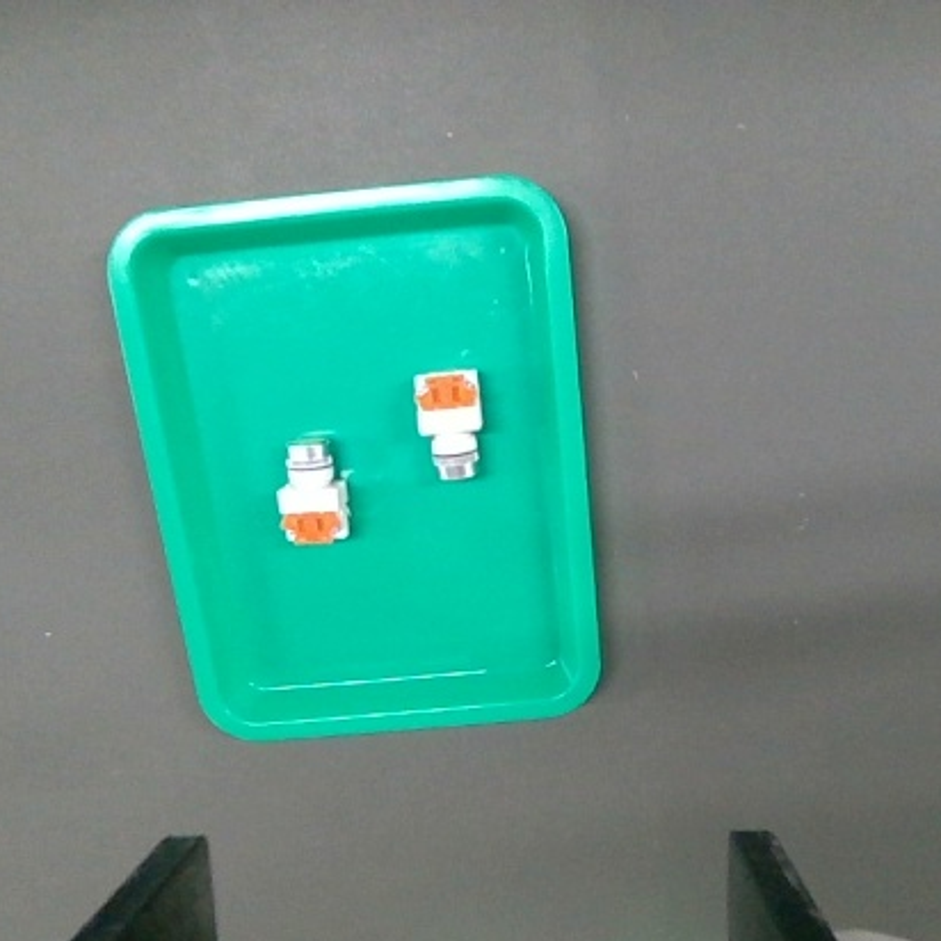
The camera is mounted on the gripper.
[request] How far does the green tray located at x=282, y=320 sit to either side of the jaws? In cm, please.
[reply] 14.0 to the left
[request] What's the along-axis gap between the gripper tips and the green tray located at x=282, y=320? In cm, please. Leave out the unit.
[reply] 38.6
